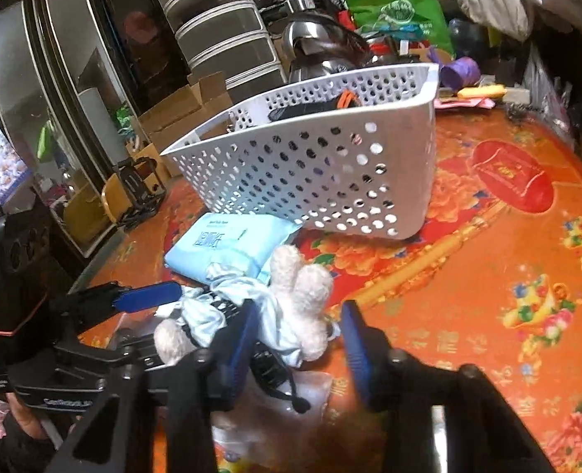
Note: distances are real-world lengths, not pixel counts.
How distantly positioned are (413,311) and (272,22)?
1087 millimetres

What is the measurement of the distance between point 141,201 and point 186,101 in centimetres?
23.4

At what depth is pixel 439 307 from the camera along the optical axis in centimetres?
15.5

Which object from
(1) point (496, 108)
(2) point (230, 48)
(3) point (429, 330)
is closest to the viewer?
(3) point (429, 330)

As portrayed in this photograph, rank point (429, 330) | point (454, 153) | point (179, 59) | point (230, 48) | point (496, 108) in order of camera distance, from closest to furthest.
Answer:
point (429, 330) < point (454, 153) < point (496, 108) < point (230, 48) < point (179, 59)

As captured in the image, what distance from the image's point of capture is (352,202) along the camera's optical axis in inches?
7.54

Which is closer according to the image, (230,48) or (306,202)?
(306,202)

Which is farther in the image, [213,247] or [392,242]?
[213,247]

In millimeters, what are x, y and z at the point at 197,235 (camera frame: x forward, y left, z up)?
(275, 106, 1)

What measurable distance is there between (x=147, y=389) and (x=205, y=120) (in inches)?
21.33

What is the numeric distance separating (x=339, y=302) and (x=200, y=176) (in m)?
0.198

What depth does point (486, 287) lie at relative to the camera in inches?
5.82

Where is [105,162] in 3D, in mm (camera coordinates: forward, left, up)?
(767, 726, 290)

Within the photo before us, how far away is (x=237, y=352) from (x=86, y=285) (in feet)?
1.654

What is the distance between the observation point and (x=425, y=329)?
149mm

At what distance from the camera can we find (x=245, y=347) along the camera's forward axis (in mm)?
90

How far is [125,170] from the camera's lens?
17.31 inches

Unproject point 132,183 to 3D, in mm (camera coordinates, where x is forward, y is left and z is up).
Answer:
(456, 335, 112)

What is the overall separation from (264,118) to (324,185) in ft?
0.901

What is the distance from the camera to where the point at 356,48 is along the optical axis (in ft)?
1.093

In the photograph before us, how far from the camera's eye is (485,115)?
1.120 feet

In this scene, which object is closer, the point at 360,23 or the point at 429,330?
the point at 429,330

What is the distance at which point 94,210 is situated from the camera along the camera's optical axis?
962 millimetres
